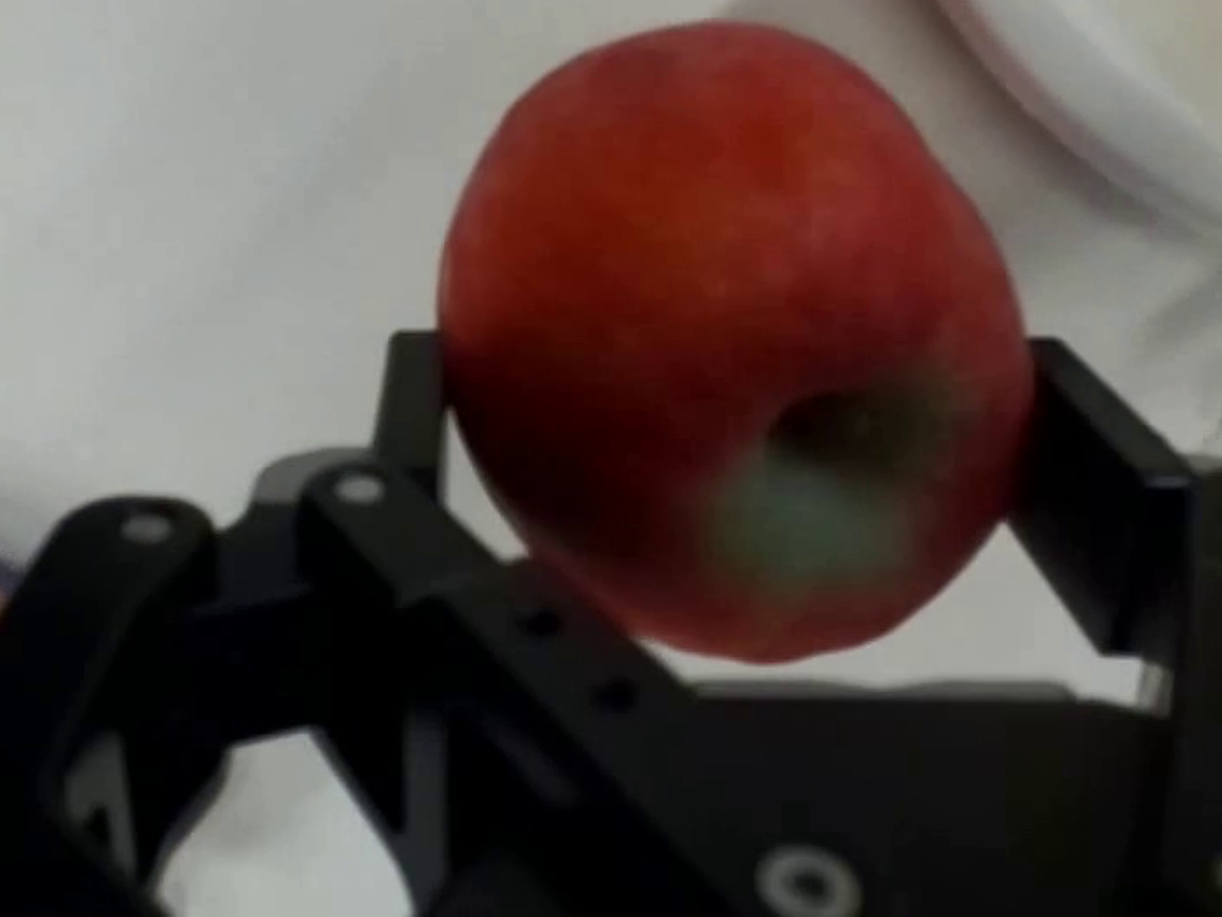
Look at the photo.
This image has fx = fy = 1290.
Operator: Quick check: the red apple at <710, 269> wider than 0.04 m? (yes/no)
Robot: yes
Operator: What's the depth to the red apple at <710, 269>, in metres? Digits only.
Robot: 0.122
